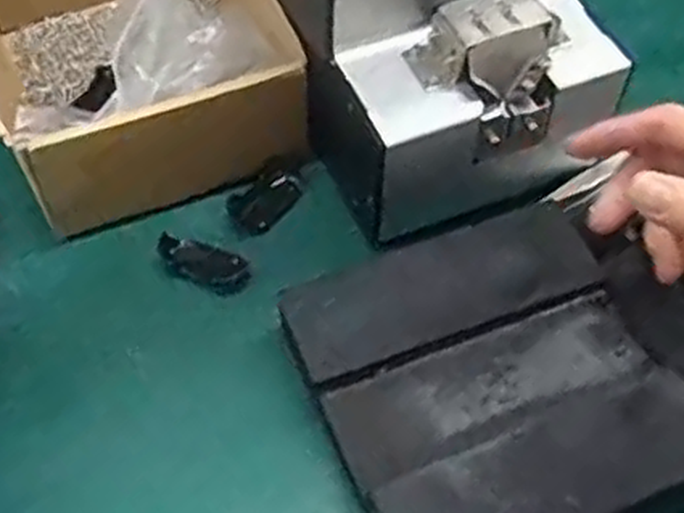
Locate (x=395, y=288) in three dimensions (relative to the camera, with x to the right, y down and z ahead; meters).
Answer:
(0.023, 0.014, 0.422)

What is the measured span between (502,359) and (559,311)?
0.035 meters

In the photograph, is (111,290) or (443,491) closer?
(443,491)

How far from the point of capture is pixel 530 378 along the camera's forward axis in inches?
16.02

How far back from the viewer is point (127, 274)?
44.8cm

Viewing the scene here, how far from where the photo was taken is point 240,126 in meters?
0.480

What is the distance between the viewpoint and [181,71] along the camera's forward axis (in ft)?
1.485

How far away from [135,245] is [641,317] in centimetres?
23.8

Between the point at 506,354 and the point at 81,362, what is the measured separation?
18.7 centimetres

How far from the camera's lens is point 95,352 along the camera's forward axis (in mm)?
427

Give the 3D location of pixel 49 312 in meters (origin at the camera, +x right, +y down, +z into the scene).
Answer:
(-0.135, 0.025, 0.436)

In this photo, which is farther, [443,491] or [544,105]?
[544,105]

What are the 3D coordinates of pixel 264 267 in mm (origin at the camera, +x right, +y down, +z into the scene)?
(-38, 5, 459)

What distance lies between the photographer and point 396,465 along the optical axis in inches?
15.16

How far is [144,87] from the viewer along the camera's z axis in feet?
1.470

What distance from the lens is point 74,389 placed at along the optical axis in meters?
0.419

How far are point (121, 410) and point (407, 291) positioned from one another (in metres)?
0.135

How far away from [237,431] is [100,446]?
2.28 inches

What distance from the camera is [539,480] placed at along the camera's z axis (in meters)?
0.374

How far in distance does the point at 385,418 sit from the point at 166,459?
94 millimetres
